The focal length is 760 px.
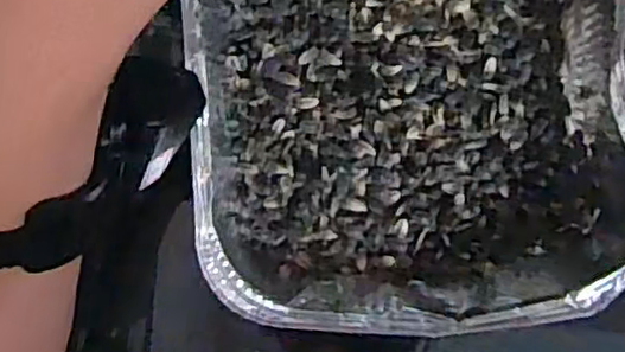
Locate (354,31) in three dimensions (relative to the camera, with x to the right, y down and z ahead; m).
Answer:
(0.019, -0.070, 0.358)

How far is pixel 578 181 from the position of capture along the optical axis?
1.178ft

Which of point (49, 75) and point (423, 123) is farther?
point (423, 123)

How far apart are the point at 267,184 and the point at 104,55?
159mm

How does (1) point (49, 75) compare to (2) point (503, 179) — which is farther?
(2) point (503, 179)

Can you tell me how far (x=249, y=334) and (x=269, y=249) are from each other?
204 mm

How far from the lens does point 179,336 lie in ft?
1.820

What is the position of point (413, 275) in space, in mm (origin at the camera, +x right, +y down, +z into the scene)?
(46, 45, 361)

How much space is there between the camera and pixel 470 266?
0.362 meters

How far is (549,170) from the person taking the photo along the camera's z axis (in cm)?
36.1

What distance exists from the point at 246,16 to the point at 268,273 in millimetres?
124

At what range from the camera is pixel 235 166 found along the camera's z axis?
354 millimetres

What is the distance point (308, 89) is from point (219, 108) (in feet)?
0.144

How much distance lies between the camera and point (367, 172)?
1.173 ft

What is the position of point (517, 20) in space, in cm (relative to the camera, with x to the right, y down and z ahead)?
(9.7, -7.4, 36.1)

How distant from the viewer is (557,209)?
360mm

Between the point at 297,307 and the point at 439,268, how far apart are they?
6.9 centimetres

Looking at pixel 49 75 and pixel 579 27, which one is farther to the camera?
pixel 579 27

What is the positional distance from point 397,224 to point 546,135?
0.265 feet

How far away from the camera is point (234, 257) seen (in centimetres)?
36.2

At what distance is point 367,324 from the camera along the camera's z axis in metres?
0.340
